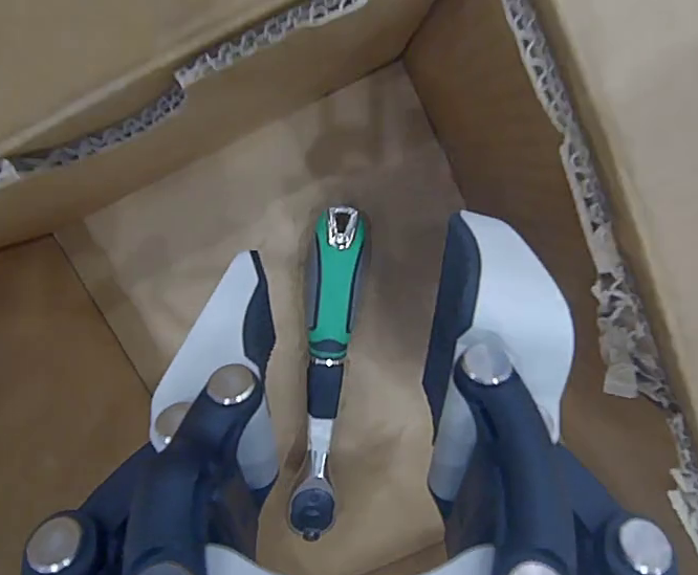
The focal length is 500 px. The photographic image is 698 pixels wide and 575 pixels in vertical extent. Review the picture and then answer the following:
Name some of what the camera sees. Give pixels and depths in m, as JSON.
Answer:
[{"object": "green-handled ratchet wrench", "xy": [330, 306], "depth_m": 0.278}]

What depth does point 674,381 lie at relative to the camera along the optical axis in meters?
0.15

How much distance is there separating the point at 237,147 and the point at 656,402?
232 mm

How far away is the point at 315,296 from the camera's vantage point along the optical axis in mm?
279

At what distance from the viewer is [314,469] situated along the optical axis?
0.31 meters

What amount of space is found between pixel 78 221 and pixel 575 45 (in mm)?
271

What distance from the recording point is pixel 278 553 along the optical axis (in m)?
0.35

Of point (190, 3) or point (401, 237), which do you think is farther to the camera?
point (401, 237)

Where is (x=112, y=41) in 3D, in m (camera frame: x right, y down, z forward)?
(-0.055, -0.055, 0.113)

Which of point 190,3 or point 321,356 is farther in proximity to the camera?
point 321,356

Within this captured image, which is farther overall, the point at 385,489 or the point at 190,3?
the point at 385,489

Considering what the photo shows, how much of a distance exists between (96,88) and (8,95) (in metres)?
0.02

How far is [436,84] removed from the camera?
0.736 ft

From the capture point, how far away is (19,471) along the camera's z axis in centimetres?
19.9

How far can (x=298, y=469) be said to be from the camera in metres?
0.33

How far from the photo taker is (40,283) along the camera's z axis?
0.26m

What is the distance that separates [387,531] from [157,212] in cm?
25.1

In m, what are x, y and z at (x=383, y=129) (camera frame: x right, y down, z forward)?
(0.016, -0.083, 0.281)
